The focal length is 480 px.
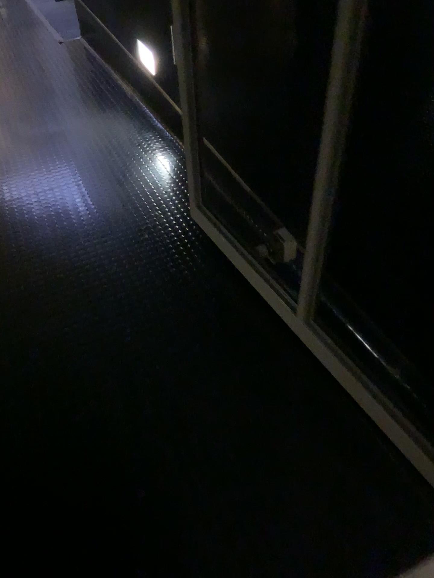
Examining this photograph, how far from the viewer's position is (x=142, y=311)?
1.62m

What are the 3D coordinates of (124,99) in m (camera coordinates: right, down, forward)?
(-0.58, -1.17, 3.04)

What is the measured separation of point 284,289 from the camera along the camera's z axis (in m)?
1.47

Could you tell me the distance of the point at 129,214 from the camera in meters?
2.07

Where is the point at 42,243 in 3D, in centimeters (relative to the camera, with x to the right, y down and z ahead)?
(-70, -16, 195)

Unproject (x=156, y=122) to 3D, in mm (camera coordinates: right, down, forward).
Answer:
(-342, -918, 2730)

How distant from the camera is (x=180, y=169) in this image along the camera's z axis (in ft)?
7.48

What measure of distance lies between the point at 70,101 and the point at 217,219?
192 centimetres

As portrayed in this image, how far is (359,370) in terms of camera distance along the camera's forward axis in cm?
127

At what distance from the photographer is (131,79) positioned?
2986 mm

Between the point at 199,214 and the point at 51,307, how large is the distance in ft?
2.02

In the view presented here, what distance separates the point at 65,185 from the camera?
7.56ft

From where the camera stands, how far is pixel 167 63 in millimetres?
2664

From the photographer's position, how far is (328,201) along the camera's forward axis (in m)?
1.08
